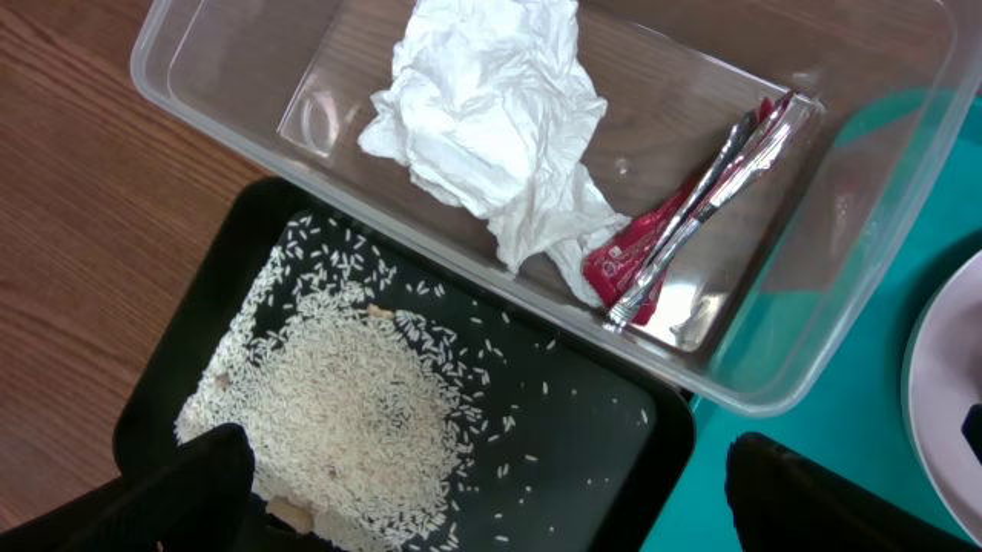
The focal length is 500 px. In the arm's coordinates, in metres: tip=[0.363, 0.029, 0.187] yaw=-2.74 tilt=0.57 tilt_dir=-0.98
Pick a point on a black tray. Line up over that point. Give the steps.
Black tray: pixel (606, 462)
Spot straight below the gripper: (529, 370)
Error right in the image ≈ 0.043 m
Error up in the image ≈ -0.050 m
Image right, in the arm's axes = (cos(yaw), sin(yaw)) = (cos(-2.74), sin(-2.74)) = (-0.920, -0.391)
Image up, in the arm's axes = (-sin(yaw), cos(yaw)) = (0.391, -0.920)
Move = error right * image right + error up * image up = 0.043 * (-0.920, -0.391) + (-0.050) * (0.391, -0.920) = (-0.059, 0.029) m
Target = tip + move = (0.363, 0.029) + (-0.059, 0.029) = (0.304, 0.058) m
Distance to move = sqrt((-0.059)^2 + 0.029^2) = 0.066 m
Lined up before moving (within 0.02 m)? 0.066 >= 0.02, so no
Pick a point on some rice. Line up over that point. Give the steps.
Rice: pixel (355, 414)
Spot straight below the gripper: (529, 370)
Error right in the image ≈ -0.104 m
Error up in the image ≈ -0.029 m
Image right, in the arm's axes = (cos(yaw), sin(yaw)) = (cos(-2.74), sin(-2.74)) = (-0.920, -0.391)
Image up, in the arm's axes = (-sin(yaw), cos(yaw)) = (0.391, -0.920)
Move = error right * image right + error up * image up = -0.104 * (-0.920, -0.391) + (-0.029) * (0.391, -0.920) = (0.084, 0.067) m
Target = tip + move = (0.363, 0.029) + (0.084, 0.067) = (0.447, 0.096) m
Distance to move = sqrt(0.084^2 + 0.067^2) = 0.107 m
Lined up before moving (within 0.02 m)? 0.107 >= 0.02, so no
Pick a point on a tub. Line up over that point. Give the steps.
Tub: pixel (855, 305)
Spot straight below the gripper: (529, 370)
Error right in the image ≈ 0.121 m
Error up in the image ≈ 0.033 m
Image right, in the arm's axes = (cos(yaw), sin(yaw)) = (cos(-2.74), sin(-2.74)) = (-0.920, -0.391)
Image up, in the arm's axes = (-sin(yaw), cos(yaw)) = (0.391, -0.920)
Move = error right * image right + error up * image up = 0.121 * (-0.920, -0.391) + 0.033 * (0.391, -0.920) = (-0.098, -0.078) m
Target = tip + move = (0.363, 0.029) + (-0.098, -0.078) = (0.265, -0.049) m
Distance to move = sqrt((-0.098)^2 + (-0.078)^2) = 0.125 m
Lined up before moving (within 0.02 m)? 0.125 >= 0.02, so no
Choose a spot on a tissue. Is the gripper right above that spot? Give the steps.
Tissue: pixel (484, 114)
Spot straight below the gripper: (529, 370)
Error right in the image ≈ -0.024 m
Error up in the image ≈ 0.138 m
Image right, in the arm's axes = (cos(yaw), sin(yaw)) = (cos(-2.74), sin(-2.74)) = (-0.920, -0.391)
Image up, in the arm's axes = (-sin(yaw), cos(yaw)) = (0.391, -0.920)
Move = error right * image right + error up * image up = -0.024 * (-0.920, -0.391) + 0.138 * (0.391, -0.920) = (0.076, -0.118) m
Target = tip + move = (0.363, 0.029) + (0.076, -0.118) = (0.439, -0.089) m
Distance to move = sqrt(0.076^2 + (-0.118)^2) = 0.140 m
Lined up (within 0.02 m)? 0.140 >= 0.02, so no
